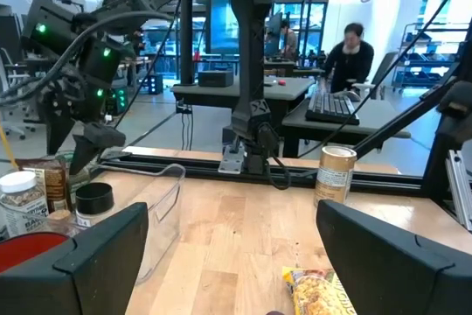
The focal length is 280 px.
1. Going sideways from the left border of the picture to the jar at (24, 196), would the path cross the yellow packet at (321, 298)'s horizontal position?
No.
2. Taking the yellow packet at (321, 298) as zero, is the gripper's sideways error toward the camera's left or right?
Left.
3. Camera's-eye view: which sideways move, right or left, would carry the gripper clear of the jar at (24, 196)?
Right.
